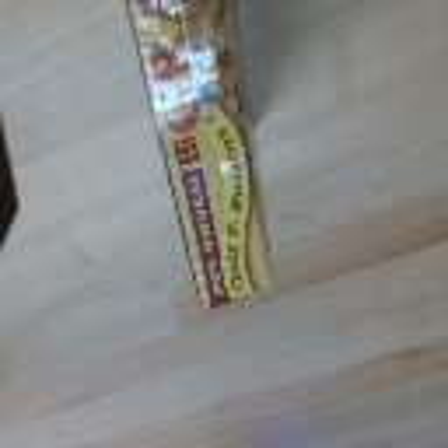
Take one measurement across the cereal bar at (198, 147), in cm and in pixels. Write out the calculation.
Actual size ≈ 3.4 cm
Edges: (165, 155), (246, 136)
Size in the image = sqrt((246 - 165)^2 + (155 - 136)^2) = 83 px
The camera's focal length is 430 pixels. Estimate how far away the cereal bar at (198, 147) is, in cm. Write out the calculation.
Distance = focal length * actual size / size in the image = 430 * 3.4 / 83 = 17.6 cm
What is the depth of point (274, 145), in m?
0.311
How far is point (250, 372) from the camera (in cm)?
39.9
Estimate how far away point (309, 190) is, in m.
0.325
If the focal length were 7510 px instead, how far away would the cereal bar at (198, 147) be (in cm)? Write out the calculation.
Distance = focal length * actual size / size in the image = 7510 * 3.4 / 83 = 307.6 cm
